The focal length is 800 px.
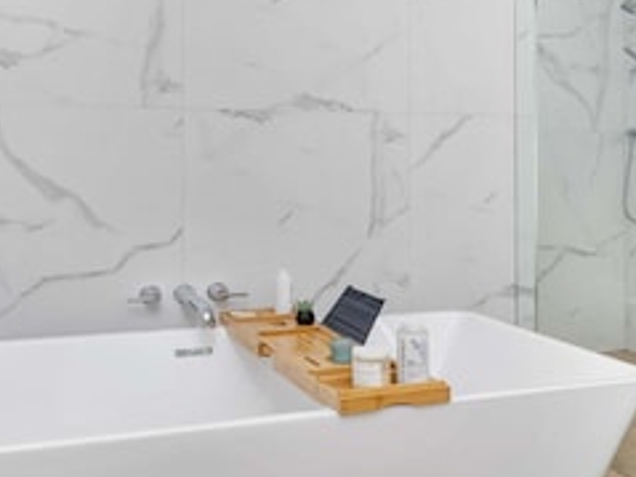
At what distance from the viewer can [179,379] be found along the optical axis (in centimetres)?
257

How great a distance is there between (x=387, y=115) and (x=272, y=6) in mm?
590

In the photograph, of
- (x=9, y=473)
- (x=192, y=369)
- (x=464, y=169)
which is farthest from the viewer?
(x=464, y=169)

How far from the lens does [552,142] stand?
10.2 ft

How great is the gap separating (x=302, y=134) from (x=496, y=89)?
2.76ft

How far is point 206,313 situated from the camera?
2599 millimetres

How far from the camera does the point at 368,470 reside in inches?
73.2

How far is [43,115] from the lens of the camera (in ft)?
8.37

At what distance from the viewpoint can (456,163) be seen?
10.2 feet

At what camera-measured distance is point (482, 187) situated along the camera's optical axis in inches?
125

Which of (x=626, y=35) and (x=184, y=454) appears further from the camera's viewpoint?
(x=626, y=35)

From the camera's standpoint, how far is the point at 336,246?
9.74ft

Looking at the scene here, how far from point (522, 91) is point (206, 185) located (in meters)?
1.33

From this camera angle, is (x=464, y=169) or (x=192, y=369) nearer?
(x=192, y=369)

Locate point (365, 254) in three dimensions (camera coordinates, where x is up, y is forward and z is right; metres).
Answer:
(-0.05, 3.02, 0.17)

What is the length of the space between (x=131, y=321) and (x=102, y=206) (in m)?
0.40

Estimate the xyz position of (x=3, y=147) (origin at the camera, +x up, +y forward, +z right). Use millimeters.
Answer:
(294, 2521, -1017)

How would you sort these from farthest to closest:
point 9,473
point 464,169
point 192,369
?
point 464,169 > point 192,369 > point 9,473

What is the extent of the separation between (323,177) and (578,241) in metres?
1.00

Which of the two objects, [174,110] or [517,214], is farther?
[517,214]

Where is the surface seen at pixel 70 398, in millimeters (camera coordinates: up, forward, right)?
(-474, 2427, -748)

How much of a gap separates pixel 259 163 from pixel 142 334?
73 centimetres

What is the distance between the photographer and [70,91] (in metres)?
2.57
